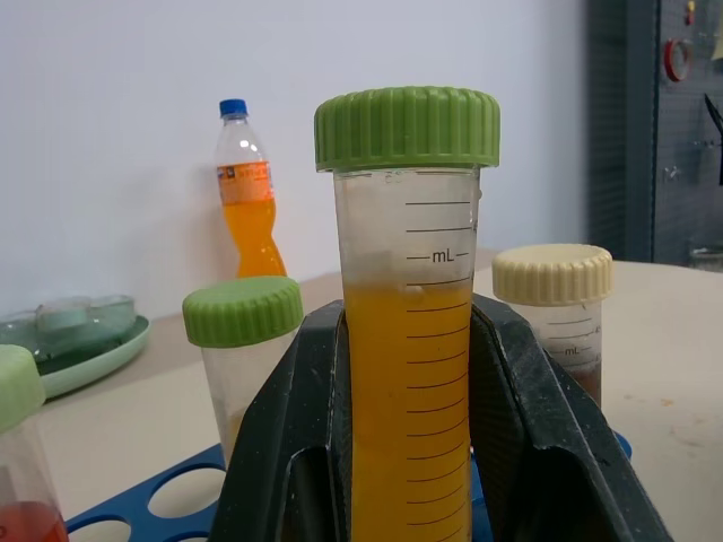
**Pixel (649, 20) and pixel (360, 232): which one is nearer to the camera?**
Pixel (360, 232)

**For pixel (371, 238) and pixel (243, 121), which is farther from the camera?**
Pixel (243, 121)

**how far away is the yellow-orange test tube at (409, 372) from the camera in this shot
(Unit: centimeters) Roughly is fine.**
About 8 cm

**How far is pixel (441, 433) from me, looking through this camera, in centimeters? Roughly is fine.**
About 8 cm

